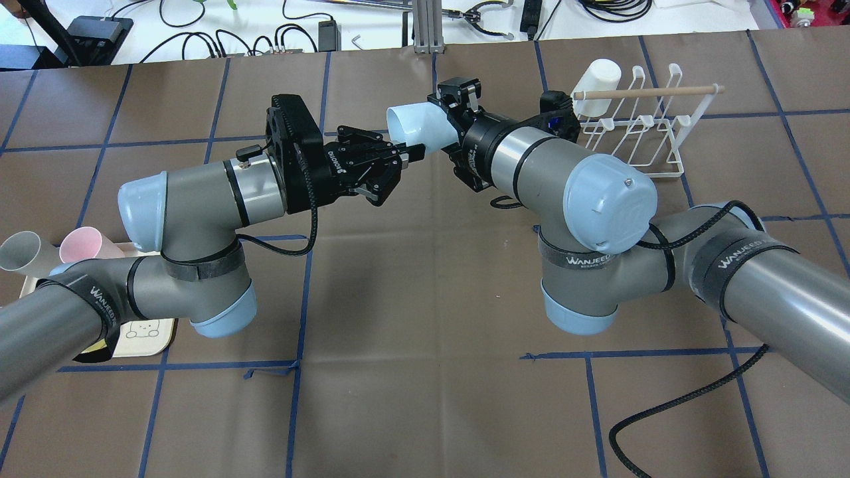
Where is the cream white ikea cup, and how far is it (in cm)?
(602, 74), 81.7 cm
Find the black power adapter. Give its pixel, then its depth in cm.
(530, 13), 118.8 cm
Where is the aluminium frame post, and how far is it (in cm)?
(429, 40), 103.6 cm
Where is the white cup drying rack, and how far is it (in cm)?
(671, 141), 92.5 cm
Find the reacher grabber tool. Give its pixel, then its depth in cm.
(471, 13), 121.7 cm
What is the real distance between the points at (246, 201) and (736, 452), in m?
0.78
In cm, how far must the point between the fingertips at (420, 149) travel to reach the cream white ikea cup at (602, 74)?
42.5
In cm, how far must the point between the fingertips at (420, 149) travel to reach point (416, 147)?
1.6
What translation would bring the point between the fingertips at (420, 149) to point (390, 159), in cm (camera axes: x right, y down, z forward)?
-3.7, 1.9, -3.2
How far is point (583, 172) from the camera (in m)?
0.39
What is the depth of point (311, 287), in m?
0.85
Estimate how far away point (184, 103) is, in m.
1.05
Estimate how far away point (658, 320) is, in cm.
79.6
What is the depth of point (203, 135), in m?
1.01
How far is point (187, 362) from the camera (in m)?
0.81
